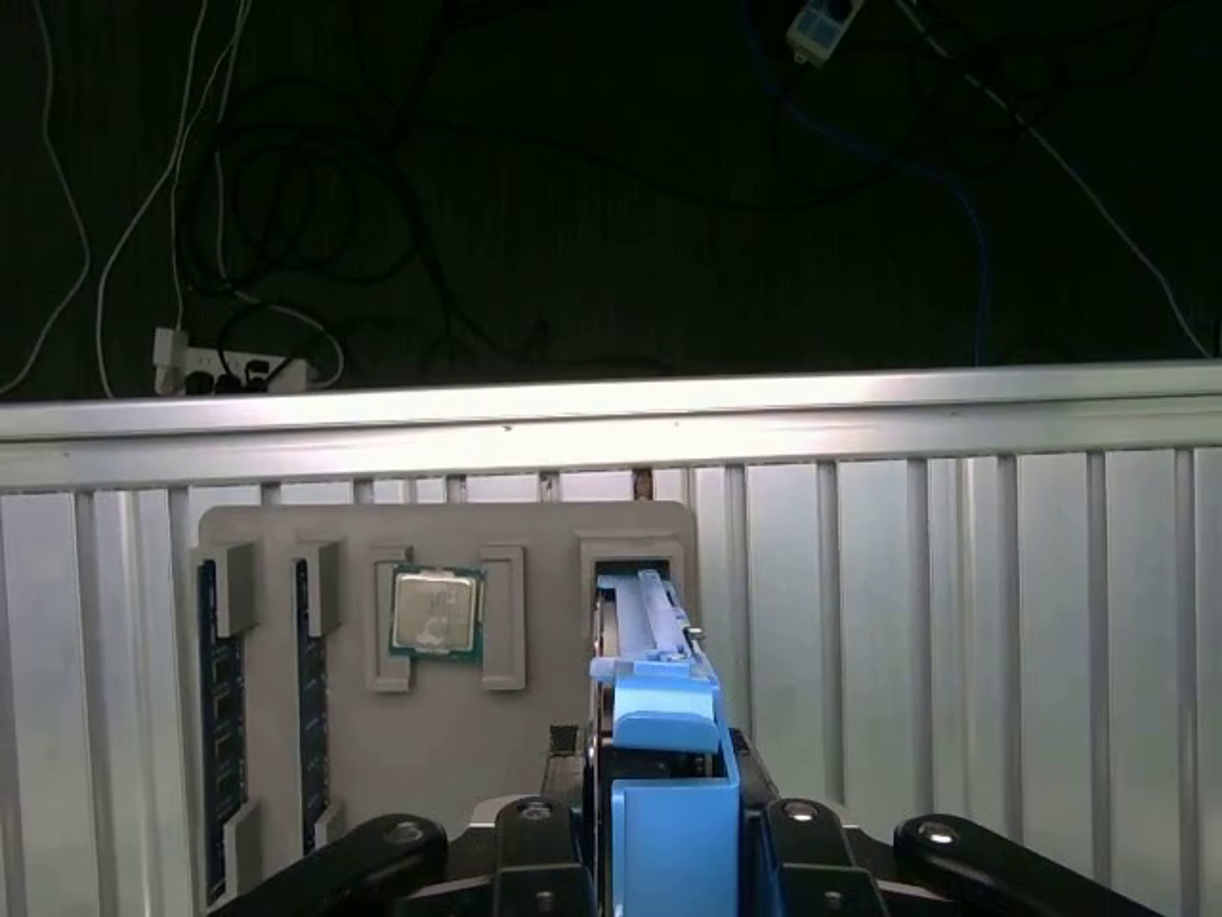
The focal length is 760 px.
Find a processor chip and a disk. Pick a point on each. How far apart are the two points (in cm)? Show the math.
Processor chip: at (432, 614), depth ~ 30.4 cm
Disk: at (663, 757), depth ~ 13.2 cm
Offset in the image plane ~ 8.2 cm
Depth offset = 30.4 - 13.2 = 17.2 cm
Total distance = sqrt(offset in the image plane**2 + depth offset**2) = sqrt(8.2**2 + 17.2**2) = 19.1 cm
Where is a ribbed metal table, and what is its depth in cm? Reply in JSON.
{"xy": [955, 631], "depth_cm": 33.2}
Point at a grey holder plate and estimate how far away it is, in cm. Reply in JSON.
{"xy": [533, 744], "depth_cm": 31.7}
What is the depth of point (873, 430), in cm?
32.8
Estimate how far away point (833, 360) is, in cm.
117.6
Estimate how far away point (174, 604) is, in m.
0.324
